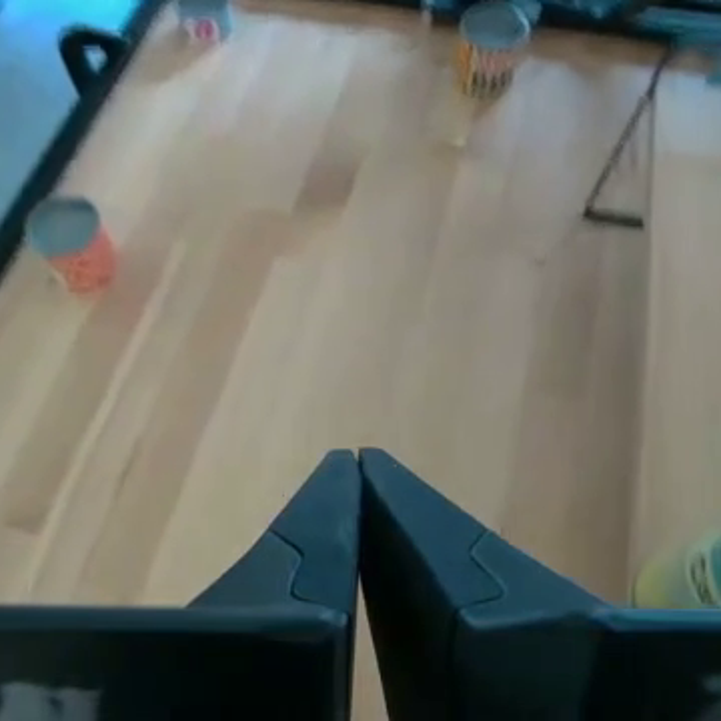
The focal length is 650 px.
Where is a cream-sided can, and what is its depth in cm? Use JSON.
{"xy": [495, 29], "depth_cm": 62.7}
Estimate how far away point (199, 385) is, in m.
0.54
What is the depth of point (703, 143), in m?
0.42
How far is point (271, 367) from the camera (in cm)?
54.2
